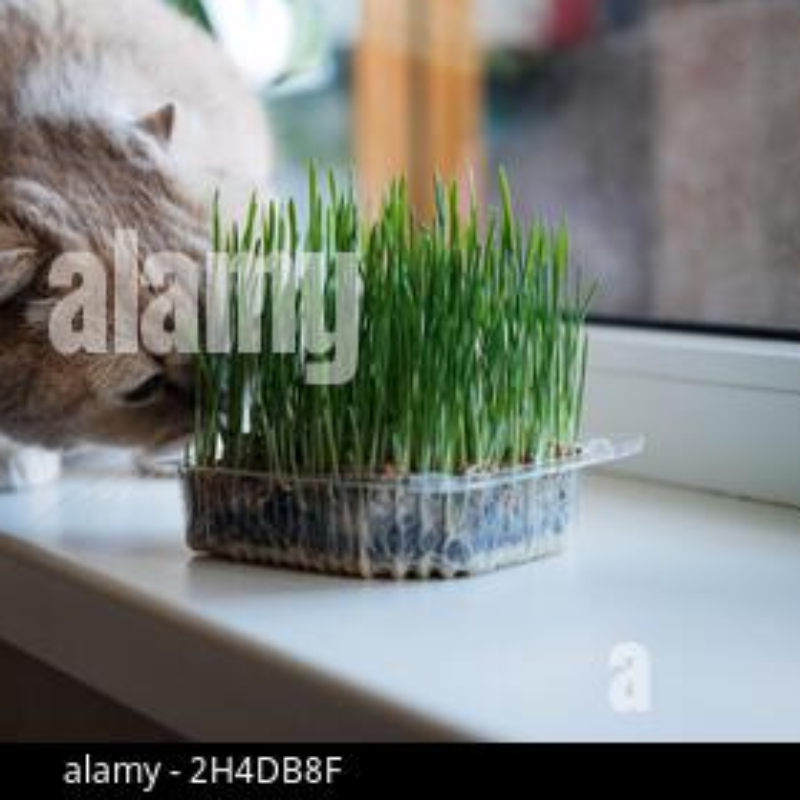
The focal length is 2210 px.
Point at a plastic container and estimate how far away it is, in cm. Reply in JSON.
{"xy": [391, 517], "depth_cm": 75.8}
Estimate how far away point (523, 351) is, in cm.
77.1
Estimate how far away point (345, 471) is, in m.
0.759
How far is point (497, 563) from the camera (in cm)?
77.5
